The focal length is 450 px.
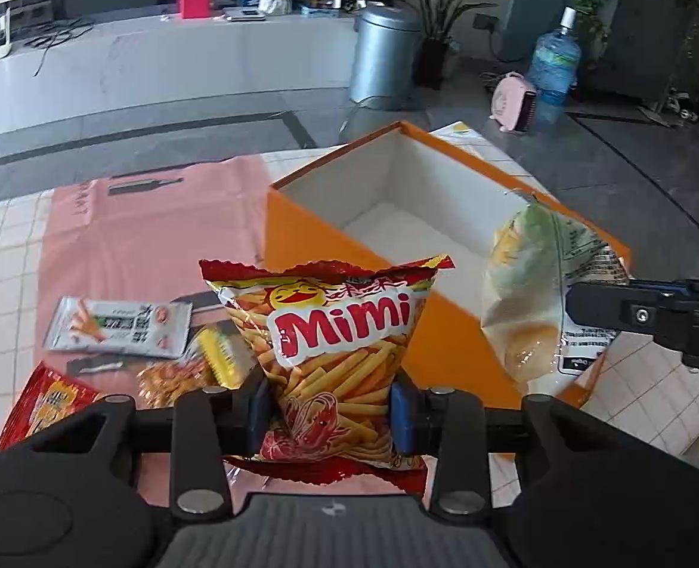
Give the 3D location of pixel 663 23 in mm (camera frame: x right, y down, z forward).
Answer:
(2201, -1757, 2104)

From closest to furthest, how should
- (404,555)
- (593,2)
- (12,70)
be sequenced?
(404,555)
(12,70)
(593,2)

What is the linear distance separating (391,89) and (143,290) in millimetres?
1542

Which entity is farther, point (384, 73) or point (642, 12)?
point (642, 12)

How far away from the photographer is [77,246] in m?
0.423

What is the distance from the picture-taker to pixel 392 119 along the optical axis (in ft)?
5.555

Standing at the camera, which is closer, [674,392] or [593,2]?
[674,392]

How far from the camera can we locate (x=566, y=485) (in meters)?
0.060

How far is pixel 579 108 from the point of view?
229.0 centimetres

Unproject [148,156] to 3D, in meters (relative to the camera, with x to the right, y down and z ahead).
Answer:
(-0.641, -0.406, 1.282)

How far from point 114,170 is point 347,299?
52.82 inches

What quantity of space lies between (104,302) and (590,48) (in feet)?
9.271

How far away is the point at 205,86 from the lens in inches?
61.56

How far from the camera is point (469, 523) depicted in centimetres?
5.7

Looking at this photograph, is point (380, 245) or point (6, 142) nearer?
point (380, 245)

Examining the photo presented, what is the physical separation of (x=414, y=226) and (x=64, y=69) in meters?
1.497

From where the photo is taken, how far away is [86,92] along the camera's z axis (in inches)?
52.94

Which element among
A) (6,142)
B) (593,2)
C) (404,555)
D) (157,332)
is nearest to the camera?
(404,555)

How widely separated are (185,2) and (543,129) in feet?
5.536

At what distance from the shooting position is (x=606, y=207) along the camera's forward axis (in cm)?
149.6

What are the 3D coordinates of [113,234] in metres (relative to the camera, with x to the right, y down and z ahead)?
(-0.262, -0.053, 0.445)

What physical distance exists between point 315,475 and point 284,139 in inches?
56.90

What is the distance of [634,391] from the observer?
0.408 m
